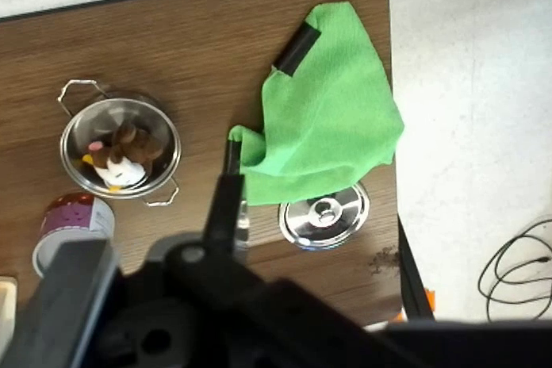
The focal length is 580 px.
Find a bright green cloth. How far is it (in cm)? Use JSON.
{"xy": [331, 116], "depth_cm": 52.1}
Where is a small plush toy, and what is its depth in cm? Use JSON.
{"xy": [123, 162], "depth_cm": 47.9}
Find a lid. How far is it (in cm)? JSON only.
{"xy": [320, 221], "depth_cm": 60.7}
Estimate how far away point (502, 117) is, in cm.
153.1
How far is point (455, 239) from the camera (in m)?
1.707
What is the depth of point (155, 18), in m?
0.480
